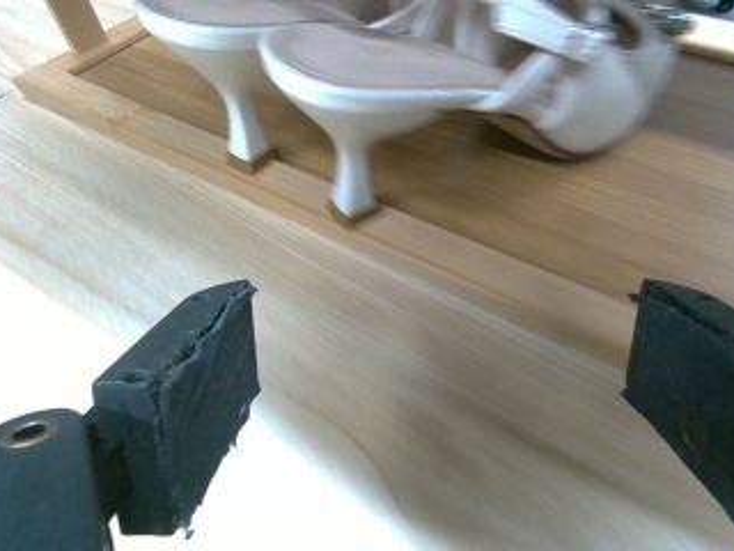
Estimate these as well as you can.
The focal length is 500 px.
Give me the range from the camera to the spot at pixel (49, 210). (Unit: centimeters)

The depth is 22.6 cm.

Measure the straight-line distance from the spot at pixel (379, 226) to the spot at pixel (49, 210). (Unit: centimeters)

My estimate is 14.8 cm.

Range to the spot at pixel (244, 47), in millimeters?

It's about 168 mm away.

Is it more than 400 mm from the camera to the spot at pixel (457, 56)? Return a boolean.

False

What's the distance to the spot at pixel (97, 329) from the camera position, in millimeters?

185 mm.

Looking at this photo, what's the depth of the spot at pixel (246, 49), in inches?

About 6.6 in from the camera.

